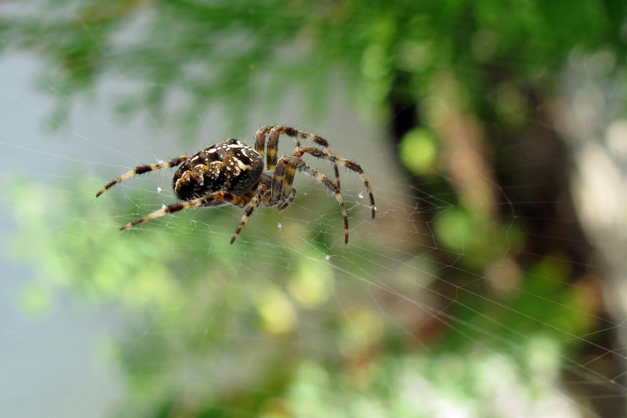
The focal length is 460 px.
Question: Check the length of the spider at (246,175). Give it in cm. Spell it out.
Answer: Three centimetres.

